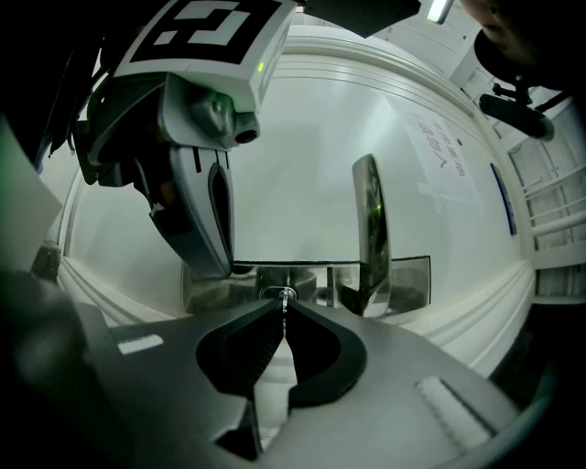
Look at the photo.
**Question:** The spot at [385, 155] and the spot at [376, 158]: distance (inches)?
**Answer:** Best guess: 0.8 in.

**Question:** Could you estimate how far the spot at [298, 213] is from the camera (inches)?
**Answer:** It's about 6.5 in away.

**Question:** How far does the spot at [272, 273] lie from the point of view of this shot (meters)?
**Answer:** 0.142 m or so.

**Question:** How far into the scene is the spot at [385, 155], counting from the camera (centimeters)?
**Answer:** Looks like 17.9 cm.

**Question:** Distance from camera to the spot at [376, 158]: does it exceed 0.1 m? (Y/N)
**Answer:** Y

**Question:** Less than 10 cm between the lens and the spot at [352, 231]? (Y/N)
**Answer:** N

